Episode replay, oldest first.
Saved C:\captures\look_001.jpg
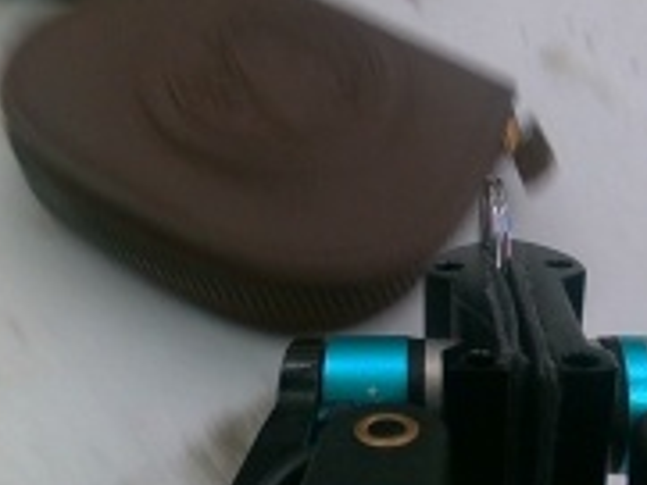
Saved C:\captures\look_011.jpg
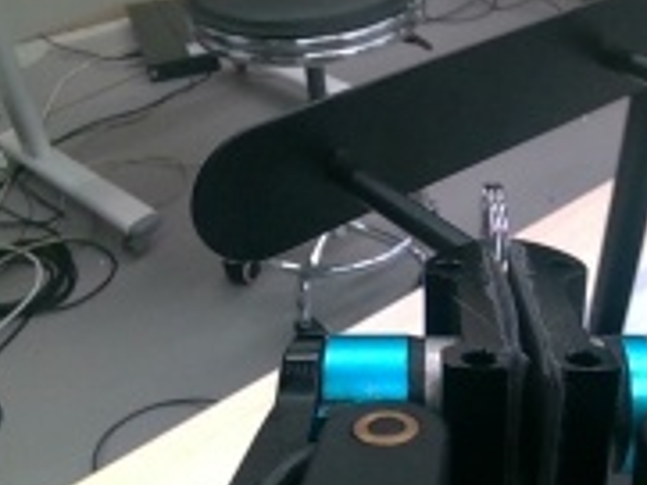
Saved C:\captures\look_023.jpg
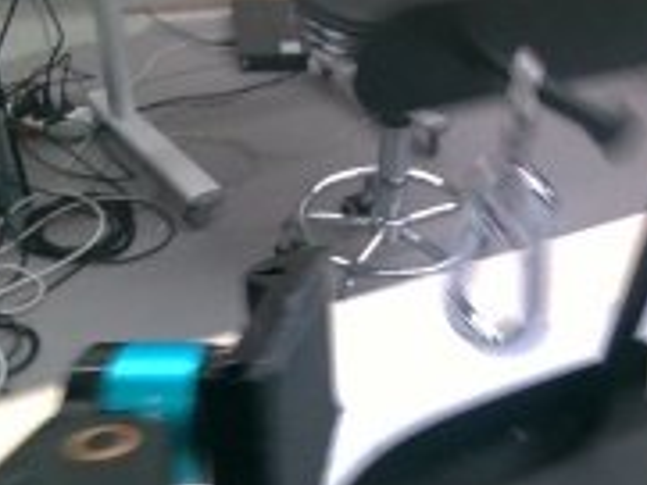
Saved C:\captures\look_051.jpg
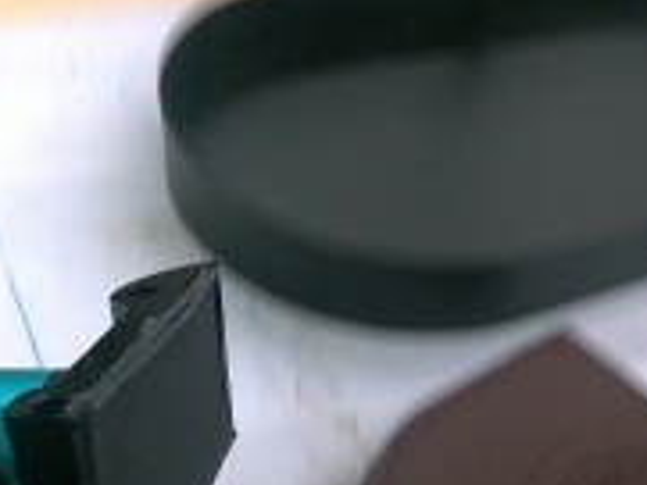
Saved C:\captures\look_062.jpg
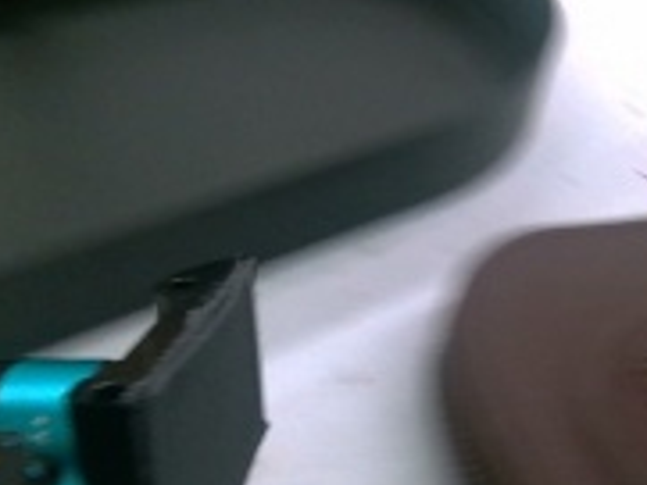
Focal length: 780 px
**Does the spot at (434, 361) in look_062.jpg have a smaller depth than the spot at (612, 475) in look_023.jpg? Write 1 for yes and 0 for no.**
1

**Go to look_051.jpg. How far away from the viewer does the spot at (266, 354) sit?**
8.1in

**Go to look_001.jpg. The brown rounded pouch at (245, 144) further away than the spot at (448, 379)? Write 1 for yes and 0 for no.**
1

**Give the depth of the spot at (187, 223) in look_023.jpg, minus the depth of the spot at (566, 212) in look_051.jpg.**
51.2in

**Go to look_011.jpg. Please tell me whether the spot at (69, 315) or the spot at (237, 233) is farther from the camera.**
The spot at (69, 315)

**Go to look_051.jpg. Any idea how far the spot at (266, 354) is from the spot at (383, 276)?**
1.5in

